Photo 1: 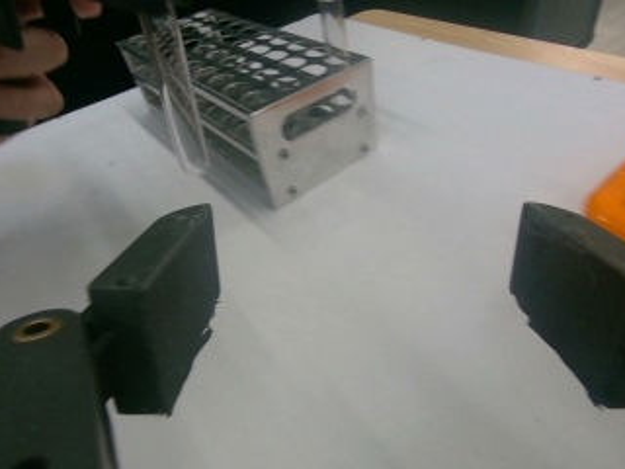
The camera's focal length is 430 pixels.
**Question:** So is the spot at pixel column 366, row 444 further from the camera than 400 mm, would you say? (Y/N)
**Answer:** N

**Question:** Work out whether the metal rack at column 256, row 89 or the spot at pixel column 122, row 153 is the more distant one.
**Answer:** the spot at pixel column 122, row 153

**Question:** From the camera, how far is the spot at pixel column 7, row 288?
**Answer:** 291 mm

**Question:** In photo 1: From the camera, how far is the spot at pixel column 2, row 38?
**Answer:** 172 mm

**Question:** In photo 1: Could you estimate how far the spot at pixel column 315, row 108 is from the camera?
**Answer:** 299 mm

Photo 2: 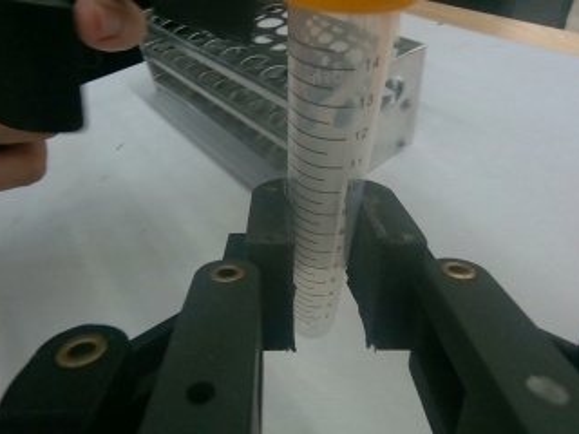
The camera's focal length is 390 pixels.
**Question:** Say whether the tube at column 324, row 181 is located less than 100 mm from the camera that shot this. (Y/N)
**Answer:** Y

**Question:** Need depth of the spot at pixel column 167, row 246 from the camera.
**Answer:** 245 mm

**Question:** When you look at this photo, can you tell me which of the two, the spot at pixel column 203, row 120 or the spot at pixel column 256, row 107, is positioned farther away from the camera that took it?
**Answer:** the spot at pixel column 203, row 120

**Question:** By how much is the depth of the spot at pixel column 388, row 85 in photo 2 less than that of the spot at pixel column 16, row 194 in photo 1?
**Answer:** 134 mm

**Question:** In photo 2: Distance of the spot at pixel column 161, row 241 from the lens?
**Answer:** 248 mm

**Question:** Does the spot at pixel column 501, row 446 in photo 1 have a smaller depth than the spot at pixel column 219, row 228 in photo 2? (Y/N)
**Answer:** Y

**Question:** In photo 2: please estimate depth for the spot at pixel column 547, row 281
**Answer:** 199 mm

